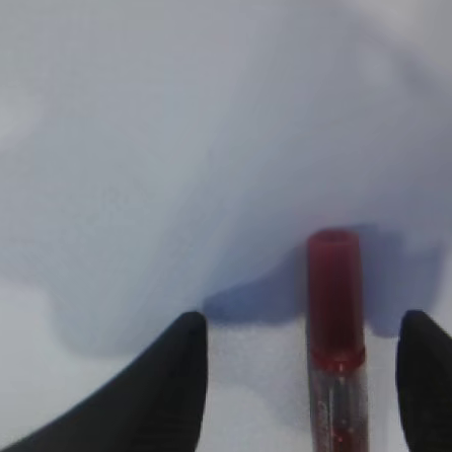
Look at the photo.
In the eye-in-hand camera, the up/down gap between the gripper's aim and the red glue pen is 0.007 m up.
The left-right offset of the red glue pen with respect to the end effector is 0.008 m to the right.
